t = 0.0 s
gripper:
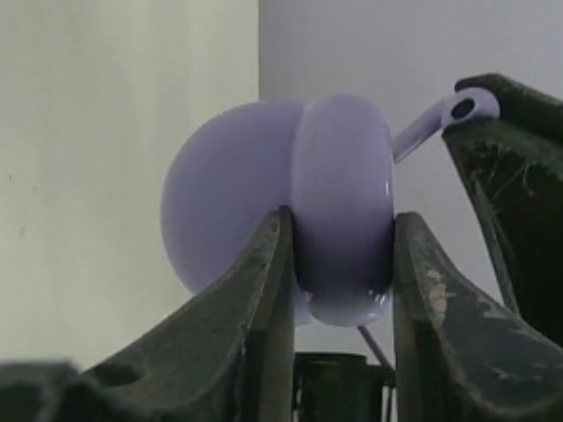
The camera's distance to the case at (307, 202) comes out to 5.5 inches.
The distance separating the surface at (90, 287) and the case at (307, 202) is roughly 10.5 inches.
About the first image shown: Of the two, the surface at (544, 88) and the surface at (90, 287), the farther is the surface at (544, 88).
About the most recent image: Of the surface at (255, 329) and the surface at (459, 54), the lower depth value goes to the surface at (255, 329).
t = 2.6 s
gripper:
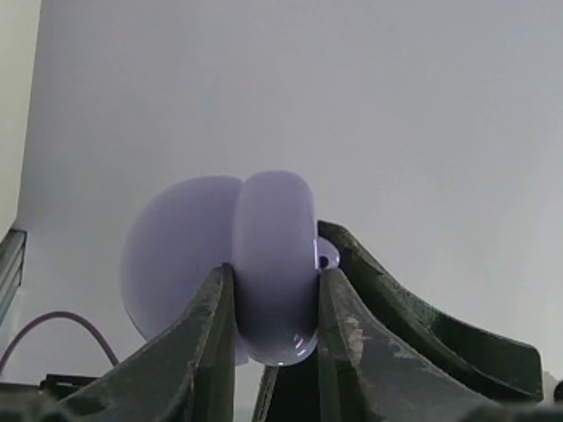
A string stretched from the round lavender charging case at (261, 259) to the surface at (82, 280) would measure 29.4 inches.
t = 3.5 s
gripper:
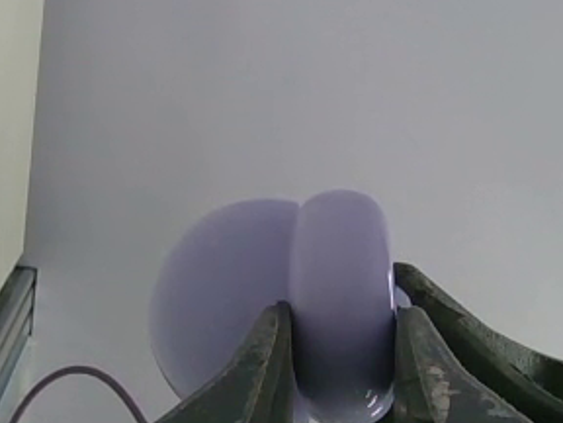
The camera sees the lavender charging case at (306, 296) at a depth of 5.5 inches.
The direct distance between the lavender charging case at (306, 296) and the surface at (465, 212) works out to 28.6 inches.
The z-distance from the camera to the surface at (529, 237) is 33.6 inches.
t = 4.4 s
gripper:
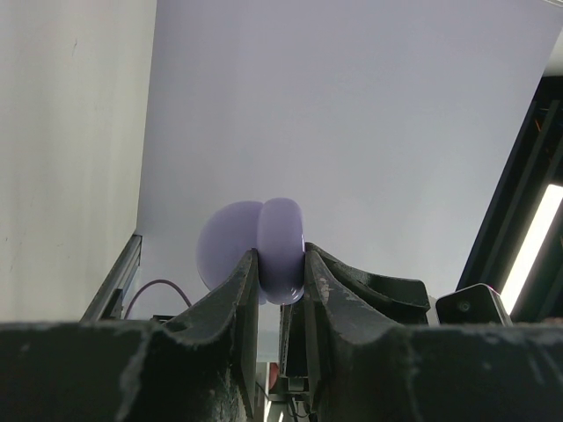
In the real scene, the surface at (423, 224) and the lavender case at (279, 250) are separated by 33.7 inches, point to point.
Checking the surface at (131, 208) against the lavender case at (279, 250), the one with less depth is the lavender case at (279, 250).
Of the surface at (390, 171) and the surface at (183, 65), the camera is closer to the surface at (183, 65).
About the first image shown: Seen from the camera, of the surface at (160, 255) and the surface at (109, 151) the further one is the surface at (160, 255).
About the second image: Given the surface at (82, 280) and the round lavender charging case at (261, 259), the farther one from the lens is the surface at (82, 280).
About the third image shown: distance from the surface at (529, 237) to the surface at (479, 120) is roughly 6.0 inches
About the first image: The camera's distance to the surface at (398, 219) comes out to 5.3 inches.
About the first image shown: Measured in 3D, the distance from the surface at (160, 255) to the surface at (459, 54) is 17.0 inches.
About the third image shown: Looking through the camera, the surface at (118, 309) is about 33.2 inches away.
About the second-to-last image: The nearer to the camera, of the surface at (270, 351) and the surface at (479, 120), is the surface at (270, 351).
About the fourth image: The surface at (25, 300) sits 10.4 inches from the camera.
